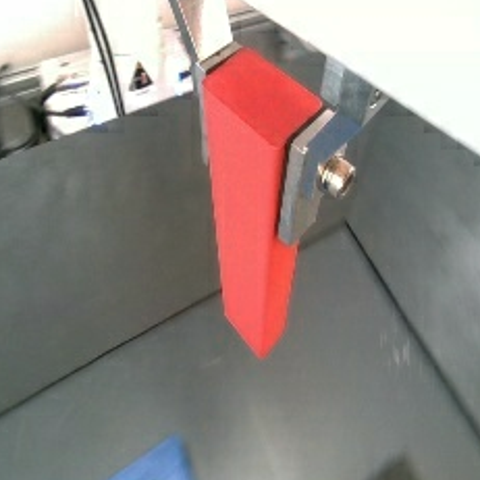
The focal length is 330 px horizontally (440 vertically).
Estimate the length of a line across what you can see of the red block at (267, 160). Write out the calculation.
Real size ≈ 14.6 cm
Edge pixels: (258, 57), (283, 329)
Size in the image = sqrt((283 - 258)^2 + (329 - 57)^2) = 273 px
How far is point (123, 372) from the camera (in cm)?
42.1
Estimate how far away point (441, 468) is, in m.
0.397
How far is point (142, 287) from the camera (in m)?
0.430
